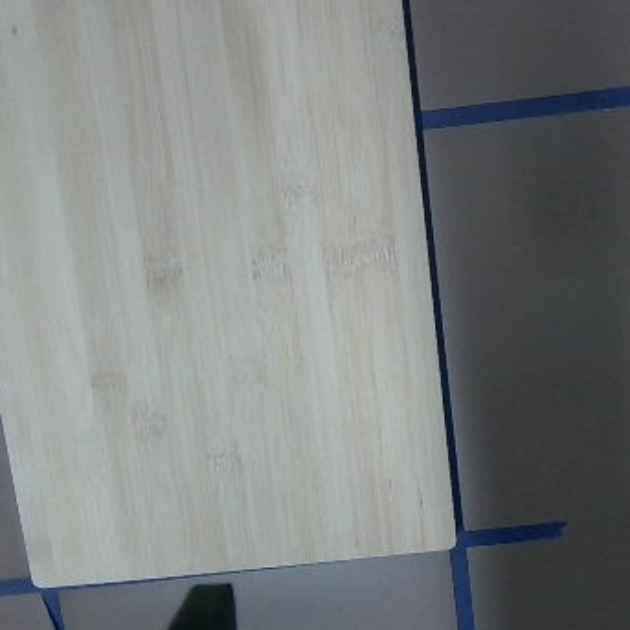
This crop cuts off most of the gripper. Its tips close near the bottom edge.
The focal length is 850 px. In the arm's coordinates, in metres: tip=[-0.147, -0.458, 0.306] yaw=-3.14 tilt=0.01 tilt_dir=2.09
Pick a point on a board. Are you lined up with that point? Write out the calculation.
Board: pixel (186, 140)
Spot straight below the gripper: (446, 334)
Error right in the picture ≈ -0.134 m
Error up in the picture ≈ 0.108 m
Picture right, in the arm's axes = (cos(yaw), sin(yaw)) = (cos(-3.14), sin(-3.14)) = (-1.000, -0.002)
Picture up, in the arm's axes = (-sin(yaw), cos(yaw)) = (0.002, -1.000)
Move = error right × picture right + error up × picture up = -0.134 × (-1.000, -0.002) + 0.108 × (0.002, -1.000) = (0.134, -0.108) m
New position = tip + move = (-0.147, -0.458) + (0.134, -0.108) = (-0.013, -0.566) m
Distance to move = √(0.134² + (-0.108)²) = 0.172 m
Lined up (within 0.02 m)? 0.172 ≥ 0.02, so no
